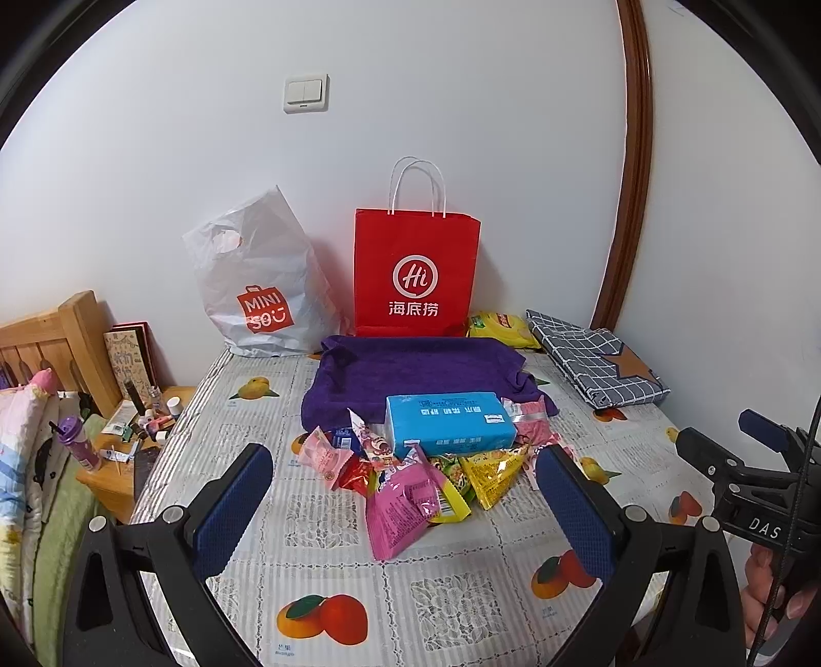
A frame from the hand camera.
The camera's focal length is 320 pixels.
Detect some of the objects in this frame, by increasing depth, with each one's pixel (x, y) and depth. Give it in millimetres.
1. pink snack bag: [397, 514], 270 mm
2. yellow snack bag: [491, 474], 337 mm
3. pink snack bag: [378, 451], 348 mm
4. pink snack bag: [316, 452], 352 mm
5. blue tissue pack: [469, 423], 373 mm
6. pink snack bag: [530, 419], 403 mm
7. white plastic bag: [262, 283], 489 mm
8. purple towel: [358, 374], 551 mm
9. red paper bag: [414, 271], 571 mm
10. black checkered folded cloth: [605, 371], 583 mm
11. yellow snack bag: [511, 330], 683 mm

